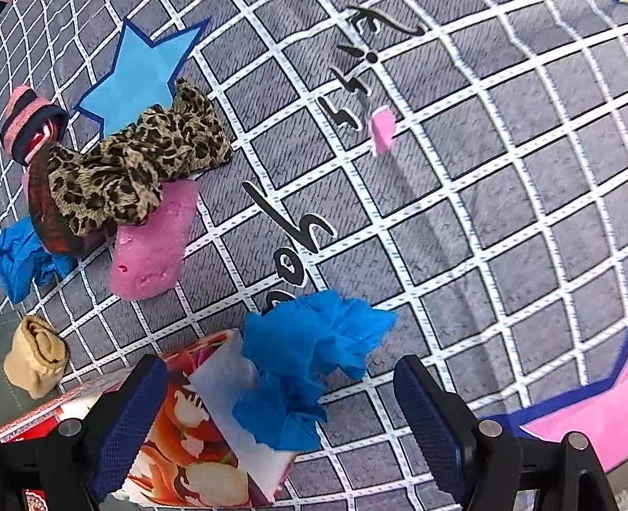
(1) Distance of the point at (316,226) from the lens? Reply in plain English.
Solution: Somewhere near 17.9 cm.
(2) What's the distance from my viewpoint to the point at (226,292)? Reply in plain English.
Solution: I'd estimate 19.7 cm.
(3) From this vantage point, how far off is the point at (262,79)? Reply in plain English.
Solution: It's roughly 17.4 cm from the lens.
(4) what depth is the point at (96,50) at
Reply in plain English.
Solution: Depth: 19.9 cm.
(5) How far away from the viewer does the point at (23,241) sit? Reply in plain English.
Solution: Maybe 17.8 cm.
